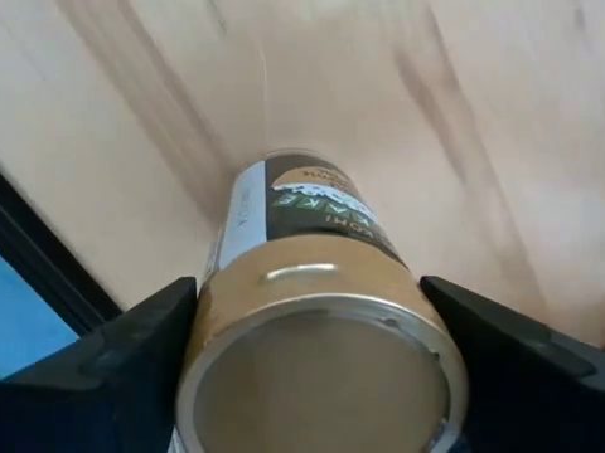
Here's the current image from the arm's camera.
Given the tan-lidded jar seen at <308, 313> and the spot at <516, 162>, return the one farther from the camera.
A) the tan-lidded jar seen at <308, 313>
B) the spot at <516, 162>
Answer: B
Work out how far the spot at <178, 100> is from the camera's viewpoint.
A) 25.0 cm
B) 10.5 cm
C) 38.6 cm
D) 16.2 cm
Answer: D
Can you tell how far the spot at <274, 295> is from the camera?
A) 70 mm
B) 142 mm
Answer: A
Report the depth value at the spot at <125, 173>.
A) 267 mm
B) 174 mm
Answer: B
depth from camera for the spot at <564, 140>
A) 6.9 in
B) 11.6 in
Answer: A
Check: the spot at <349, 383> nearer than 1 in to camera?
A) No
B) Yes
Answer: A
